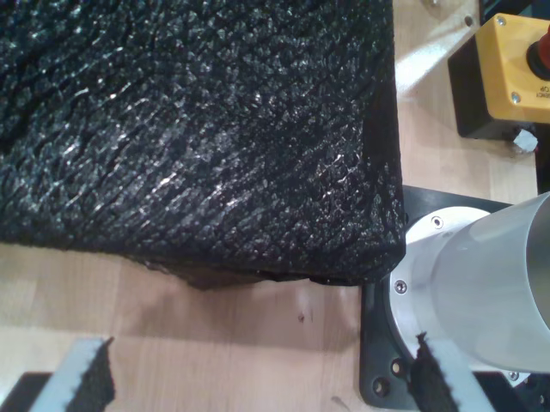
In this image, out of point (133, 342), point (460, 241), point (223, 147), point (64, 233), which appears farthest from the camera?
point (460, 241)

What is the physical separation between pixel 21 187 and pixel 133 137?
49mm

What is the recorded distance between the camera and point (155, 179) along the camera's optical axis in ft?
0.743

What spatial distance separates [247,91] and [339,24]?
2.87 inches

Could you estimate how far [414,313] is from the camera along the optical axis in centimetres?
33.0

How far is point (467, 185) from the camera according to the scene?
1.285 feet

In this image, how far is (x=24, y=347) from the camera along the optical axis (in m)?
0.285

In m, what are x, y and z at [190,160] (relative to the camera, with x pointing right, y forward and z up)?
(-0.038, 0.233, 0.022)

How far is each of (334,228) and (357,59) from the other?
0.098m

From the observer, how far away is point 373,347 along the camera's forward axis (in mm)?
330

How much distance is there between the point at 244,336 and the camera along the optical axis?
316mm

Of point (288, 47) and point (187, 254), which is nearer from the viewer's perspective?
point (187, 254)

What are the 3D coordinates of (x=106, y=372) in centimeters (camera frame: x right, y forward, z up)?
(-4.0, 12.4, -3.8)

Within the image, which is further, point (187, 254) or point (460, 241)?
point (460, 241)

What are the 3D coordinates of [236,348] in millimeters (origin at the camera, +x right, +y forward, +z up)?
(-23, 313, -83)

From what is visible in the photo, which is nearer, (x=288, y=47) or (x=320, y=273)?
(x=320, y=273)

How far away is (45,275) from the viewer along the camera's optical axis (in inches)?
11.70

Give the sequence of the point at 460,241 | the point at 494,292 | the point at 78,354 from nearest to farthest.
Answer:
the point at 78,354 < the point at 494,292 < the point at 460,241

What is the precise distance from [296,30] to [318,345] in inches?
7.33

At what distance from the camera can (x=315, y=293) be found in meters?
0.335

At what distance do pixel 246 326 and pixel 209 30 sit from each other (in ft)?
0.558

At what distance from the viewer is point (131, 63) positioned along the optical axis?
24.1cm

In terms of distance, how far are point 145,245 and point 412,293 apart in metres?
0.184
